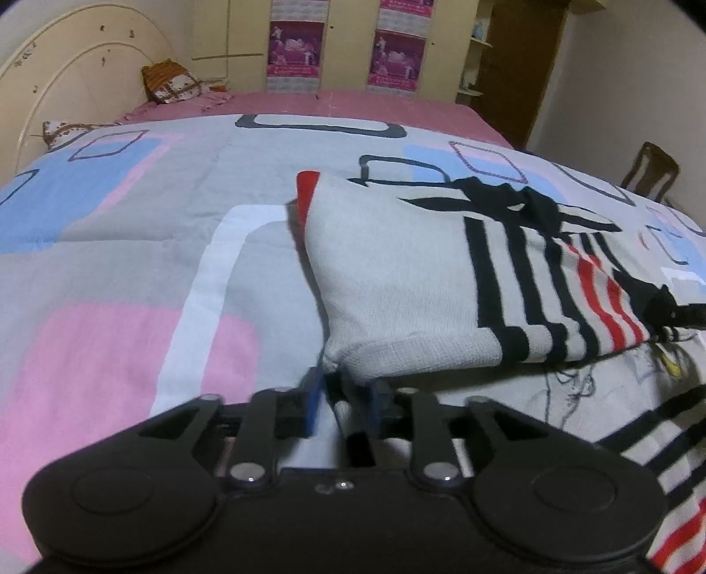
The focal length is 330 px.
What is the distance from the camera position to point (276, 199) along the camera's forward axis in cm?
27.0

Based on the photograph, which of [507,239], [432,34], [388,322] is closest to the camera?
[388,322]

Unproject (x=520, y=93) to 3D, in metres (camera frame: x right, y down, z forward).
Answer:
(1.788, -2.103, 2.521)

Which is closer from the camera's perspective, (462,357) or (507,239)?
(462,357)

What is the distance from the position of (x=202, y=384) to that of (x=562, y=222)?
408 millimetres

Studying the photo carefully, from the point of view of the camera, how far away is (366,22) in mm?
1736

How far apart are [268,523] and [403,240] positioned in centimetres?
20.1

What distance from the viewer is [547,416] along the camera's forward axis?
0.151 metres

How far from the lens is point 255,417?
3.26 inches

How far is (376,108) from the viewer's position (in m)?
1.403

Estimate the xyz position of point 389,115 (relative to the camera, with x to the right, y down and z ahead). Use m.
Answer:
(0.202, -0.841, 1.328)

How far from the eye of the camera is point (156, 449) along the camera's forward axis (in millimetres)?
61

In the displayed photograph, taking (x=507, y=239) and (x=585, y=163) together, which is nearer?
(x=507, y=239)

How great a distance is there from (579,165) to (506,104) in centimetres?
96.3

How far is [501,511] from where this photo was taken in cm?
4.5

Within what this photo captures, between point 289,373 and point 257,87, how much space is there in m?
2.565

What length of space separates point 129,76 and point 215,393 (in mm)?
1716

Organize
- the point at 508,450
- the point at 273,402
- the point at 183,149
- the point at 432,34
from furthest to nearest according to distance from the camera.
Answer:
1. the point at 432,34
2. the point at 183,149
3. the point at 273,402
4. the point at 508,450

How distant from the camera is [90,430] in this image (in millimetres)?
112

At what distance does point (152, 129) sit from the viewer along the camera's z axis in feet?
1.271

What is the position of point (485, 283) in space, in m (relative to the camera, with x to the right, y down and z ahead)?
(0.095, -0.011, 0.209)

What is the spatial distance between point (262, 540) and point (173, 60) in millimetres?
2364

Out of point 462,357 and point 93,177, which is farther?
point 93,177
